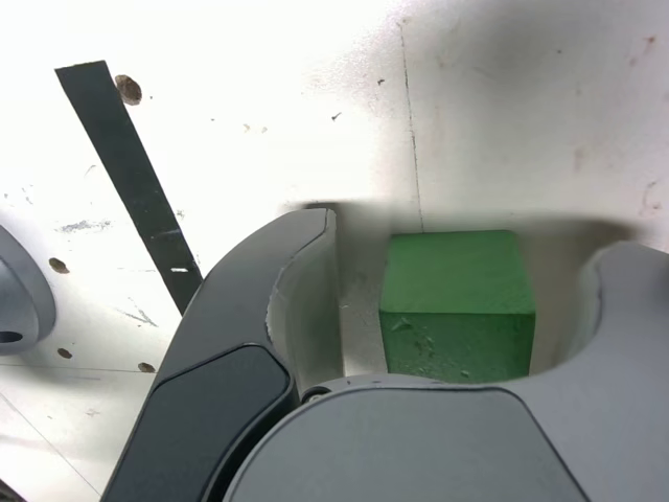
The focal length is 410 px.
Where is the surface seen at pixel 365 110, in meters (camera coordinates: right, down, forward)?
(0.010, -0.041, 0.119)

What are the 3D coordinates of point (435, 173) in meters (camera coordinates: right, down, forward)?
(0.032, -0.024, 0.126)

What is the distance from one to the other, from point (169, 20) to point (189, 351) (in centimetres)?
9.6

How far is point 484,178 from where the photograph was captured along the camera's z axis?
124mm

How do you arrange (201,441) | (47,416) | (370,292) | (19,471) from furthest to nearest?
(19,471) → (47,416) → (370,292) → (201,441)

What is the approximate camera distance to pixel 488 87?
0.359 ft

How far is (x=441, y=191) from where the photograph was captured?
12.9 centimetres

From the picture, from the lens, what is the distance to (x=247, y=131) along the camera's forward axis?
0.130 m

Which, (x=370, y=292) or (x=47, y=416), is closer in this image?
(x=370, y=292)

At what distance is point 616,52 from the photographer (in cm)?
9.9

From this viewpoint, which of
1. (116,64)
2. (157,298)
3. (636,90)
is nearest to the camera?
(636,90)

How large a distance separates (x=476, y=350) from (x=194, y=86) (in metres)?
0.114

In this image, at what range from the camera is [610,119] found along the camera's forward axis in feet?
0.354

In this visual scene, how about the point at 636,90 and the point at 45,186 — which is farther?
the point at 45,186

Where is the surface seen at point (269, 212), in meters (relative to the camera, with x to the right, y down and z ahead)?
(-0.022, -0.014, 0.146)

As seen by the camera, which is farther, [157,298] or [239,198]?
[157,298]

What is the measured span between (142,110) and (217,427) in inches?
4.40

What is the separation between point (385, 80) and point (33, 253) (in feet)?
0.568

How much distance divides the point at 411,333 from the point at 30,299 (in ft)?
0.588

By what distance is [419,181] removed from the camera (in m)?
0.129

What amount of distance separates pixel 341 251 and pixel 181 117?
0.070m

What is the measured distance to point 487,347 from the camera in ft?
0.359

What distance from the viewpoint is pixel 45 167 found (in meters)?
0.155
